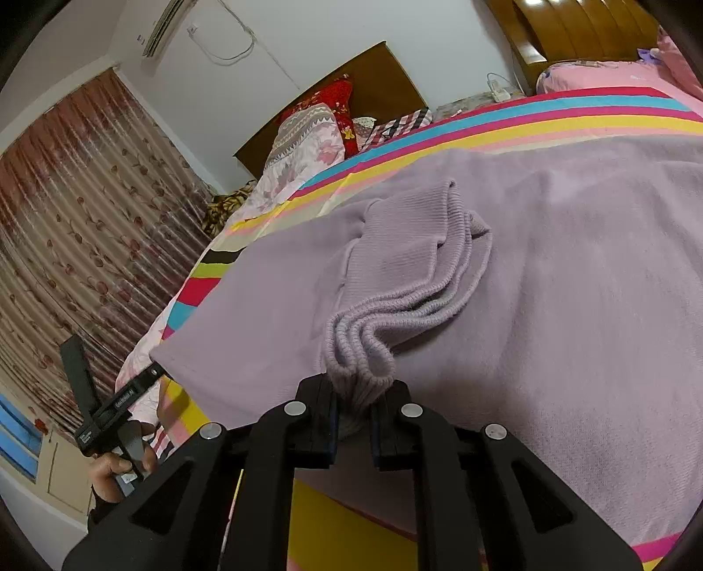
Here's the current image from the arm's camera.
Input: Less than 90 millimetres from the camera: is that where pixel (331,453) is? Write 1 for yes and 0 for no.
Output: 1
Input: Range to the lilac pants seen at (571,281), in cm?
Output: 9.4 centimetres
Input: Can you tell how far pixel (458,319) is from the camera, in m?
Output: 0.123 metres
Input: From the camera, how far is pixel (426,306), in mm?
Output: 124 millimetres
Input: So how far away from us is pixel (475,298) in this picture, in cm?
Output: 12.5 centimetres
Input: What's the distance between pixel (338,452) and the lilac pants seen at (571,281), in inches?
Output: 5.4 inches
